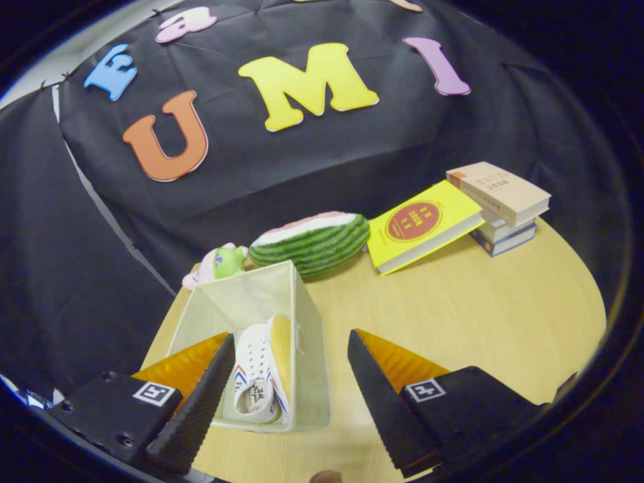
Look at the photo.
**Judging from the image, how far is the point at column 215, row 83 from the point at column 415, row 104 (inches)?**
24.4 in

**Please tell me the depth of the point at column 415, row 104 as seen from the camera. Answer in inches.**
21.9 in

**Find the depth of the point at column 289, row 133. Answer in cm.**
59.0 cm

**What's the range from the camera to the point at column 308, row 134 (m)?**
0.598 m

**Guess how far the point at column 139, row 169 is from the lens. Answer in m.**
0.572 m

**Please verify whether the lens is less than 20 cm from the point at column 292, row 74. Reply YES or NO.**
NO

